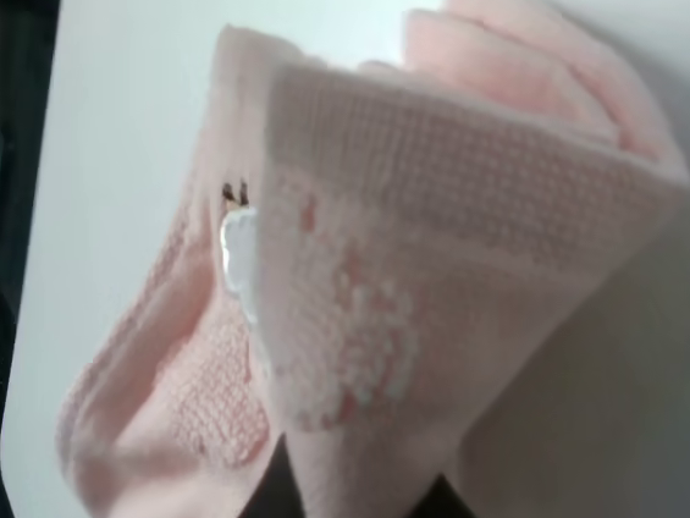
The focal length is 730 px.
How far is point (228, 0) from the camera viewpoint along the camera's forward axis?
30.6 centimetres

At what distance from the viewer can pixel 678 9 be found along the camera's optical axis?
0.142m

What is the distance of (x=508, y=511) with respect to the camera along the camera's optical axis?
16.8 cm

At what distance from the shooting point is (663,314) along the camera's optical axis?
0.141 m

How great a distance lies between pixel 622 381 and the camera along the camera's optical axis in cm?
14.7

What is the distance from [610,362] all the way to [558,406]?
1.6 cm

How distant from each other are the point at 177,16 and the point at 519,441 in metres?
0.269

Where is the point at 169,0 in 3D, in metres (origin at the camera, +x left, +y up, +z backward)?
(0.086, 0.126, -0.362)

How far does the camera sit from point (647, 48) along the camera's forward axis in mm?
147

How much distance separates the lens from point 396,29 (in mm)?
213

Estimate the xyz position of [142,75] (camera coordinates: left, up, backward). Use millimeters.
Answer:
(107, 96, -388)

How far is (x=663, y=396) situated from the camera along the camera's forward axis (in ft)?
0.460

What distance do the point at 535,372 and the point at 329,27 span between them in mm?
136

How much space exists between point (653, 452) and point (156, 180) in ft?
0.916

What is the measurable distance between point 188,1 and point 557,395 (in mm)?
262

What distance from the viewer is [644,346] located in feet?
0.472

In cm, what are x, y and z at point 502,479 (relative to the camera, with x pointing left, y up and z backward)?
(-3.6, -5.1, -17.0)
